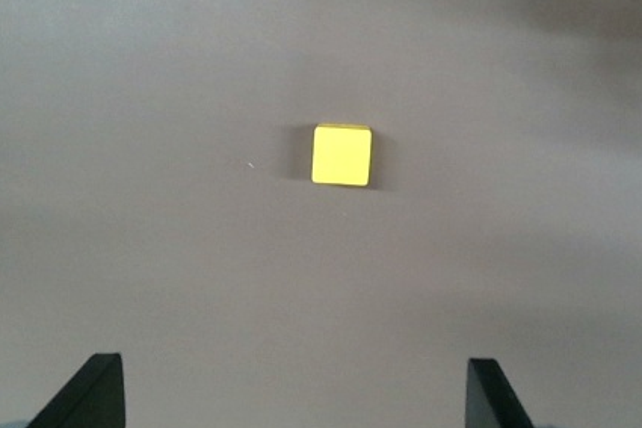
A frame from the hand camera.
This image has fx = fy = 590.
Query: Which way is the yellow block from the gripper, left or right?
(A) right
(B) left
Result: A
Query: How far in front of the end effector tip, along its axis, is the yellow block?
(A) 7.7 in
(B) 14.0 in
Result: B
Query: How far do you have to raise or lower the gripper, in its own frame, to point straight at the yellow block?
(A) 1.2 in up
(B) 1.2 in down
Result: A
